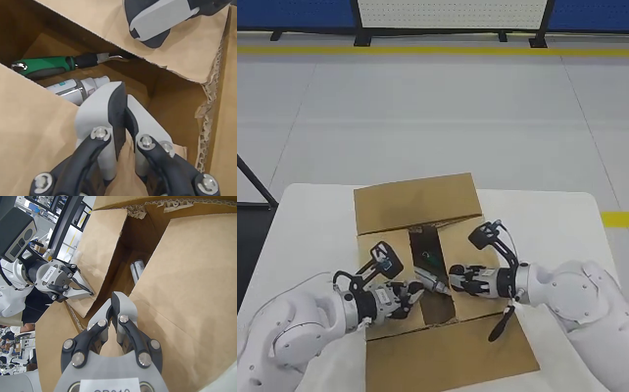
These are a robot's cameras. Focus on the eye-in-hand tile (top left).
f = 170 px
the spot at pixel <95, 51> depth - 11.4 inches
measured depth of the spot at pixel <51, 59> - 10.0 inches
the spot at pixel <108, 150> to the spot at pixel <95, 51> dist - 9.1 inches
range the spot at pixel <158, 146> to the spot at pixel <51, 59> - 8.9 inches
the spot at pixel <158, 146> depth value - 3.3 inches
